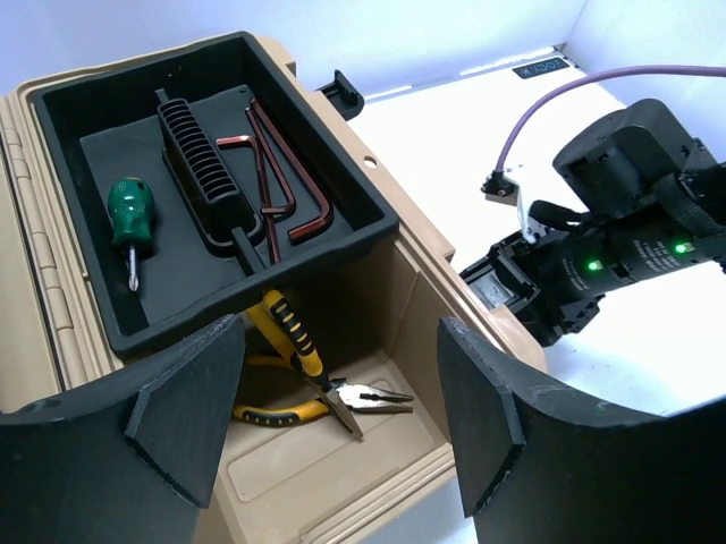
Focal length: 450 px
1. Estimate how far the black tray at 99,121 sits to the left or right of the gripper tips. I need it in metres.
Something like 0.237 metres left.
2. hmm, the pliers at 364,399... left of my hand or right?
Right, I think.
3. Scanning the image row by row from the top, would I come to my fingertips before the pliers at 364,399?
Yes.
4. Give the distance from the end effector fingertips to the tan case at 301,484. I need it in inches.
11.1 inches from the fingertips.
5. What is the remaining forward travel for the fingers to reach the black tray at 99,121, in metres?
The black tray at 99,121 is 0.291 metres ahead.
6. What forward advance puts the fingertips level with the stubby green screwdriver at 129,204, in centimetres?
About 17.5 centimetres, forward only.
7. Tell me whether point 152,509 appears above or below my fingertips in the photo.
Point 152,509 appears below the fingertips in the photo.
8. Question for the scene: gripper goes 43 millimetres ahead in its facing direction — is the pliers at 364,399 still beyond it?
yes
